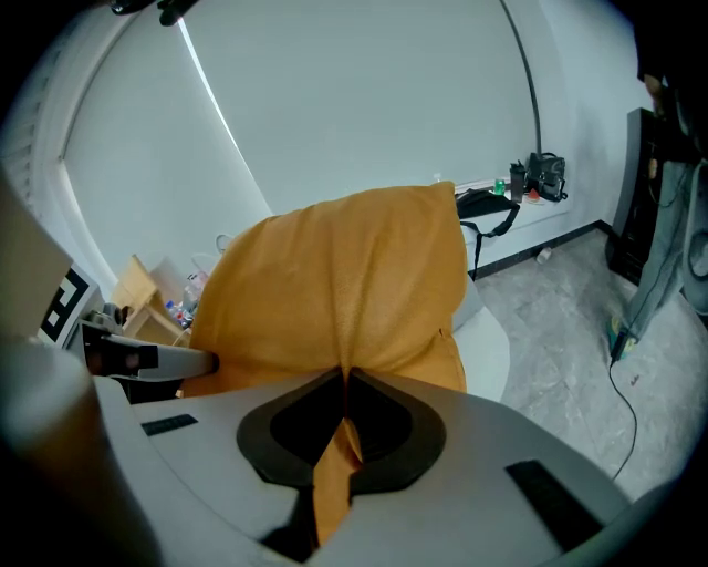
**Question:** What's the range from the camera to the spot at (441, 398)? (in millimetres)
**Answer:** It's roughly 62 mm from the lens.

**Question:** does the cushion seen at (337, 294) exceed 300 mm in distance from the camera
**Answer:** No.

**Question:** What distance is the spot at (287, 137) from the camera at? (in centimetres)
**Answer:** About 54.5 cm.

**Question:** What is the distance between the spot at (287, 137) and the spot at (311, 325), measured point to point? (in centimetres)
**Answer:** It comes to 81.1 cm.

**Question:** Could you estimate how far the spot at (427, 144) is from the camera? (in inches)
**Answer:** The spot at (427, 144) sits about 23.7 in away.

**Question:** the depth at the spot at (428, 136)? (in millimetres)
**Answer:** It's roughly 579 mm from the lens.

